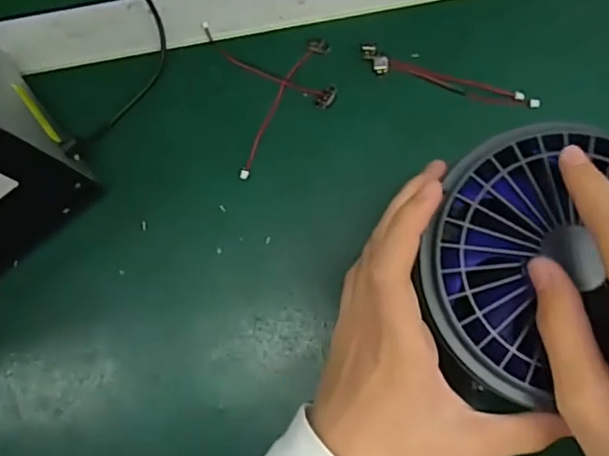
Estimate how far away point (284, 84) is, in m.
0.359
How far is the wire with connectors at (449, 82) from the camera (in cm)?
36.3
